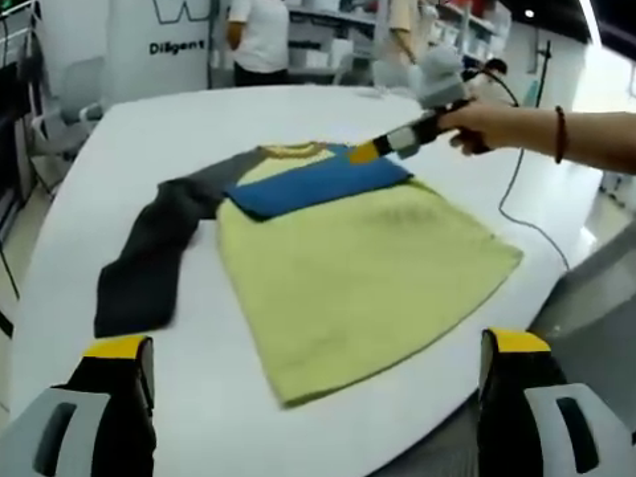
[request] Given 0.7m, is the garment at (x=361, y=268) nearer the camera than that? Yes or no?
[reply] Yes.
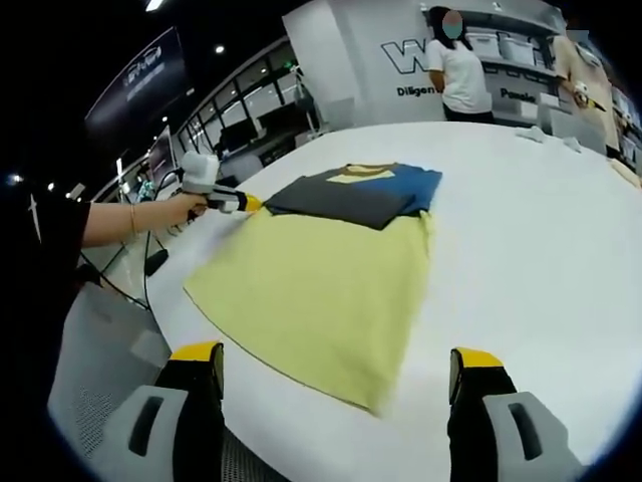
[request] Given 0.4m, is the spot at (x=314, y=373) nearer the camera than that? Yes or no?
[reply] Yes.
